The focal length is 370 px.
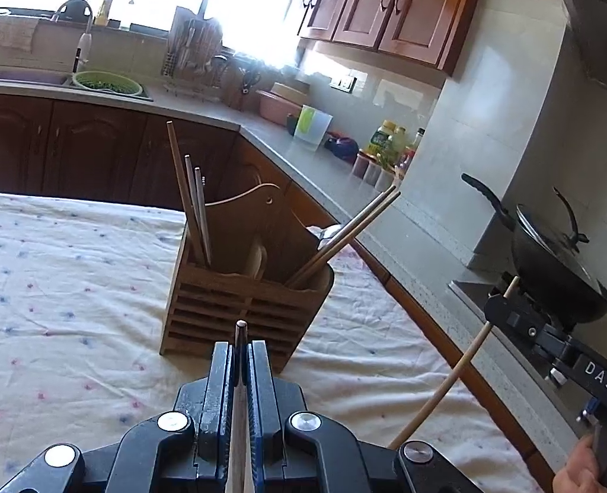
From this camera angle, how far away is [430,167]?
1048 millimetres

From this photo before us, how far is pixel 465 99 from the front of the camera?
944mm

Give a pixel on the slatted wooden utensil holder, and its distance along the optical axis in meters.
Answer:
[246, 305], 0.342 meters

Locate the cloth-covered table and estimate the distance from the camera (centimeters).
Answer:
(15,319), 28.3 centimeters

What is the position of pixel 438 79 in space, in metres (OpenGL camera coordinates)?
(0.487, 0.569, -1.115)

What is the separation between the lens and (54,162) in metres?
1.078

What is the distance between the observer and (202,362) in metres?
0.366

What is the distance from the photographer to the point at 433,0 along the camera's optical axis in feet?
3.140

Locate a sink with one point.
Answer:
(15,76)

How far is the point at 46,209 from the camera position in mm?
460

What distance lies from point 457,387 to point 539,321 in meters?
0.390

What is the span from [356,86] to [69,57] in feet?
4.540

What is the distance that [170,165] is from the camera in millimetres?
1326

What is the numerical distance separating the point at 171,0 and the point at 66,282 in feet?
6.002

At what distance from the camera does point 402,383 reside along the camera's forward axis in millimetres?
474

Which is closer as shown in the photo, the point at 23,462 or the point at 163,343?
the point at 23,462

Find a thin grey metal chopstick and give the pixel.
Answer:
(236, 469)

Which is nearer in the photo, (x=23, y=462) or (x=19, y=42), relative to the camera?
(x=23, y=462)

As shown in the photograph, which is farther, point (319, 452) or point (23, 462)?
point (23, 462)

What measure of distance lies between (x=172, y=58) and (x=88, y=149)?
60.5 cm

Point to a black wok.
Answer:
(549,260)

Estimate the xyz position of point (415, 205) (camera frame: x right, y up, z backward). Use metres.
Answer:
(0.347, 0.124, -1.091)
